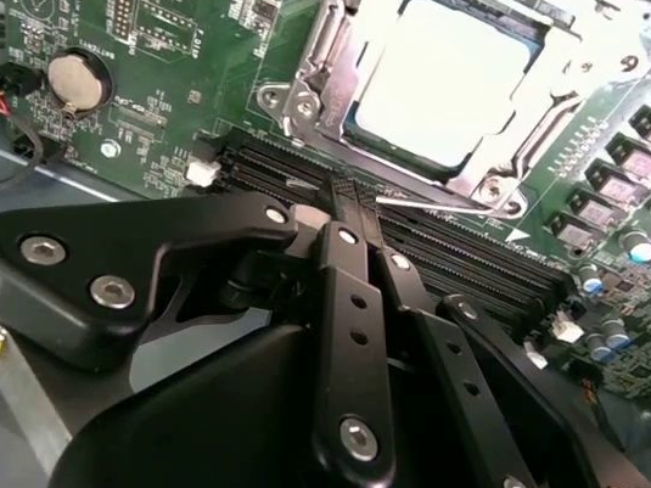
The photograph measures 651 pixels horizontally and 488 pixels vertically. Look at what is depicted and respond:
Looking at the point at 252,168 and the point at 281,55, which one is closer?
the point at 281,55

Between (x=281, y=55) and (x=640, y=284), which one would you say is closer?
(x=281, y=55)

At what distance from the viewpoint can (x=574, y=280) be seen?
0.613ft

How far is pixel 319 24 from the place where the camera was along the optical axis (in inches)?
5.65

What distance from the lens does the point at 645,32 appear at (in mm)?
136

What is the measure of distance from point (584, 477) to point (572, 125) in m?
0.11

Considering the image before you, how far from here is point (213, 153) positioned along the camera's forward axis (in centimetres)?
15.8

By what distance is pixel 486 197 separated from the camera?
167 millimetres

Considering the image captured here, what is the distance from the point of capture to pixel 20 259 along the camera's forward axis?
6.6 centimetres

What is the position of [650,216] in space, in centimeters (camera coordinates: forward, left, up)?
(17.0, -11.2, 1.0)

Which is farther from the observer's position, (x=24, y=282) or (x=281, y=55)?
(x=281, y=55)

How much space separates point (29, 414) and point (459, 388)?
0.215 feet

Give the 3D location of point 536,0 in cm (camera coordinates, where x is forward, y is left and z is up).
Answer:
(13.4, -5.8, 6.8)

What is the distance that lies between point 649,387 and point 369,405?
207 mm

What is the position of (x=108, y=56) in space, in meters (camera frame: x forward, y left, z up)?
(0.163, 0.076, 0.065)

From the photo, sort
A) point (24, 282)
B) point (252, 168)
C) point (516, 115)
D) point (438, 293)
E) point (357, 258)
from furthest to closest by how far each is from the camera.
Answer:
point (438, 293) > point (252, 168) > point (516, 115) > point (357, 258) > point (24, 282)

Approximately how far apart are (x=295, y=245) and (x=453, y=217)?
0.09m

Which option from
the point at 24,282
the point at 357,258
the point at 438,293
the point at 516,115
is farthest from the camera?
the point at 438,293

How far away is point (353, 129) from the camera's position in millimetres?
162

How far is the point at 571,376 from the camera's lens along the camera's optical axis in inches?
8.63

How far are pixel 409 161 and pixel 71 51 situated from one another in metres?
0.12

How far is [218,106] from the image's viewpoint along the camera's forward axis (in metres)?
0.17
